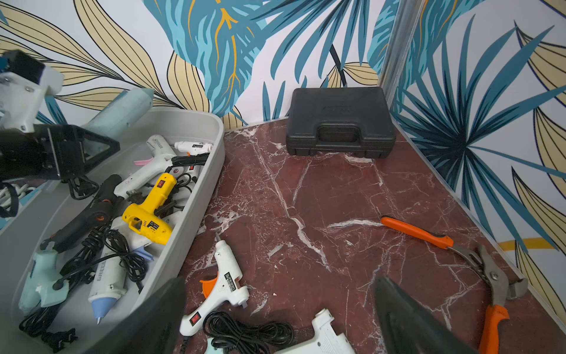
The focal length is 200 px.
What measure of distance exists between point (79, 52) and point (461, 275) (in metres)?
0.814

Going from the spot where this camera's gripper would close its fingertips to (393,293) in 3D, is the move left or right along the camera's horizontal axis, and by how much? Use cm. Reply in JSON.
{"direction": "right", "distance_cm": 4.6}

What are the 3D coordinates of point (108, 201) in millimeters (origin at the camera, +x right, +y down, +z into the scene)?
(-348, 53, 407)

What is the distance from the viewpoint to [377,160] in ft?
1.504

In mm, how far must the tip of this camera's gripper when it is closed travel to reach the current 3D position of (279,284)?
270

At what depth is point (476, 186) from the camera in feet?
1.294

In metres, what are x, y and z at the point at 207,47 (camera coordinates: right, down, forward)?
(-0.161, -0.270, 0.451)

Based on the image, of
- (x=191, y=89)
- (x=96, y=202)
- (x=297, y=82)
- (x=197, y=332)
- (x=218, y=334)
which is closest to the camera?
(x=218, y=334)

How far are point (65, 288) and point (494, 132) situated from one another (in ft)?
2.383

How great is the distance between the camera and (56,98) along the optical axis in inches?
18.34

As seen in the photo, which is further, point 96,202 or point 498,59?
point 96,202

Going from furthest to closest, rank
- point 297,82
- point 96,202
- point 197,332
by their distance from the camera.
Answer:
point 297,82 → point 96,202 → point 197,332

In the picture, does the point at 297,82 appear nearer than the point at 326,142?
No

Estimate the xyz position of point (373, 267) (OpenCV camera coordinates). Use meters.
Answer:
(0.161, 0.146, 0.335)

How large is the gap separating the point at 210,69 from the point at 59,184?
39.9 centimetres

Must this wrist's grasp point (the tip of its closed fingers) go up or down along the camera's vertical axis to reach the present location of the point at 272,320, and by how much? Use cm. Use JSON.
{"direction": "down", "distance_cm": 16.2}

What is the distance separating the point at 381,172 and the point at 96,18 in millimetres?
646

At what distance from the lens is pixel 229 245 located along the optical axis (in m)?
0.384

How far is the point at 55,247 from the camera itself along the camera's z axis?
1.230 ft

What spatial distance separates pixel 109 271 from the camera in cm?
33.5

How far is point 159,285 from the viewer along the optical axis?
0.960 feet

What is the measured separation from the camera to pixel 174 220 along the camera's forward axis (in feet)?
1.265

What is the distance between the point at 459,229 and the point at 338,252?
218 mm

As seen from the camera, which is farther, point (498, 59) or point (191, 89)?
point (191, 89)

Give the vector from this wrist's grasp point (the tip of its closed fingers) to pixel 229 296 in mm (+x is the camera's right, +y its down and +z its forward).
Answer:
(-77, 129, 220)

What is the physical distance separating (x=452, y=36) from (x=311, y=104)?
29.3cm

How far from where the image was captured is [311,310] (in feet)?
1.021
